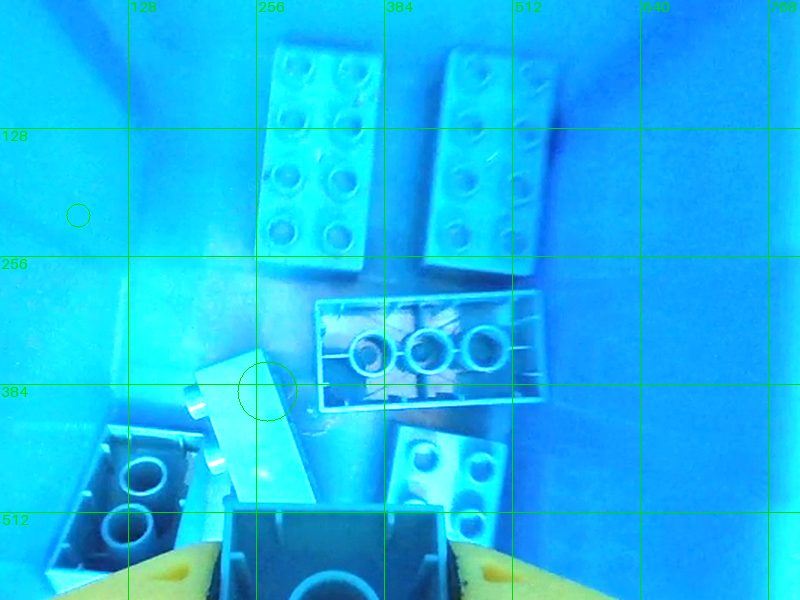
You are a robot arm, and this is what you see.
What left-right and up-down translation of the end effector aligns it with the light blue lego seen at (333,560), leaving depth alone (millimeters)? left 0, up 10
